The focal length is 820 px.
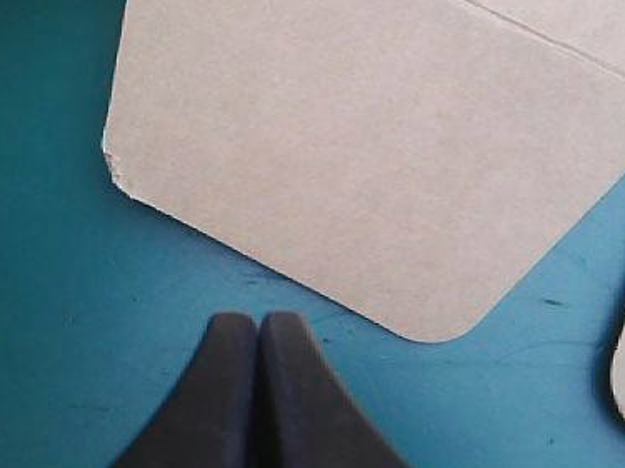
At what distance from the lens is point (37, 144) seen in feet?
0.851

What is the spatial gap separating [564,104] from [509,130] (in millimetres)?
18

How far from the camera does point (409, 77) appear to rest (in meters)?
0.254

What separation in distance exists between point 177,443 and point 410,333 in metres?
0.171

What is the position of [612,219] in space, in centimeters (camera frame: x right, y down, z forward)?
(8.9, -0.5, 25.5)

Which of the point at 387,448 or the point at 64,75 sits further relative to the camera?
the point at 64,75

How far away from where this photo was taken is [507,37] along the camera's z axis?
0.254 metres

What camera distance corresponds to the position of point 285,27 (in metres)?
0.255

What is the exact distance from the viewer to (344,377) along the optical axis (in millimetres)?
250

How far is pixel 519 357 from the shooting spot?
0.820ft

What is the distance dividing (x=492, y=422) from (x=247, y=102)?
0.118 m

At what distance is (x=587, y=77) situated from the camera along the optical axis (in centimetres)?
25.5

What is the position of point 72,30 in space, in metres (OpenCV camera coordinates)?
(-0.080, -0.067, 0.264)

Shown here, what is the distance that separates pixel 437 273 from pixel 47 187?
0.408 feet

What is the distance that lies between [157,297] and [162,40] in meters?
0.081

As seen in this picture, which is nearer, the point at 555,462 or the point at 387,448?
the point at 387,448

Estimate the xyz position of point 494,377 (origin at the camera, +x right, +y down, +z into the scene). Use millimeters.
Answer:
(52, 41, 249)

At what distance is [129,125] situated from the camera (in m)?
0.256

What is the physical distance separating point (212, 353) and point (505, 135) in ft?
0.563

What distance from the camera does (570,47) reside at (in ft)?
0.837

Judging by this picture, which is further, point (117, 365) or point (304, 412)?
point (117, 365)
